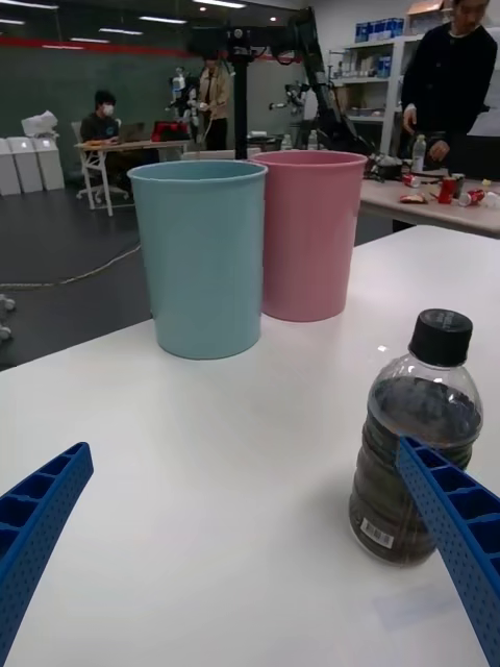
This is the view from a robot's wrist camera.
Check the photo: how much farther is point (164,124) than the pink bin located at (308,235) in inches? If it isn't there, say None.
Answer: 158.4in
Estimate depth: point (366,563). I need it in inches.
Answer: 11.6in
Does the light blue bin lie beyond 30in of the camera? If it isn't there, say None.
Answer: No
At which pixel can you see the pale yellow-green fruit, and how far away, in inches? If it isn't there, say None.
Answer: None
